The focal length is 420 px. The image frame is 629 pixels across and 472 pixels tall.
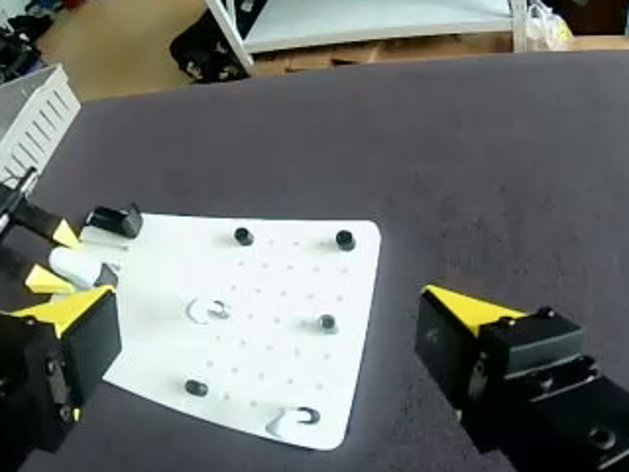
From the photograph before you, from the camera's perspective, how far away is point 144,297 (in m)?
0.32

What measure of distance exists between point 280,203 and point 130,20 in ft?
10.12

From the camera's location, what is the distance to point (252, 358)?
0.895 feet

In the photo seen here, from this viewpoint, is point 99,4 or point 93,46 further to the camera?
point 99,4

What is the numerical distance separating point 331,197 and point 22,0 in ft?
17.03

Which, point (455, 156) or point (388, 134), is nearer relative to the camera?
point (455, 156)

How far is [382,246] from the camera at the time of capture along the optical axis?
293 mm

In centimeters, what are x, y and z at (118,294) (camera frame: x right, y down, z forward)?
(-16.7, 5.7, 33.4)

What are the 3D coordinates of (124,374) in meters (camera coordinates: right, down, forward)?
(-0.144, 0.116, 0.292)

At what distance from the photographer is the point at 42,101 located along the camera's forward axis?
47.3 centimetres

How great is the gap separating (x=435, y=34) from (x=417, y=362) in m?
1.40

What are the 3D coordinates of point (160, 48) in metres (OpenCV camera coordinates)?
(-0.923, -1.100, 2.177)

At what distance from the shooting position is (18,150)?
449 millimetres

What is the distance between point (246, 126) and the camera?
40.0 centimetres

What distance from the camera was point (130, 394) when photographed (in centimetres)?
28.9

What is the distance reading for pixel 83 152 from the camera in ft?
1.58

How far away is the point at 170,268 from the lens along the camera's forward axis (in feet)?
1.09

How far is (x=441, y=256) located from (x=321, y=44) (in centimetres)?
143.9

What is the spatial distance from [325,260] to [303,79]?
0.21 meters

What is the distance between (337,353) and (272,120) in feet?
0.78

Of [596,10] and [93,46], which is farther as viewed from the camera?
[93,46]

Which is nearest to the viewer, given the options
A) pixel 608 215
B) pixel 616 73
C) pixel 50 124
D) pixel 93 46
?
pixel 608 215

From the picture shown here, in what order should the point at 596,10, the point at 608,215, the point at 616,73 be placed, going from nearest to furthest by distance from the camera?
the point at 608,215, the point at 616,73, the point at 596,10
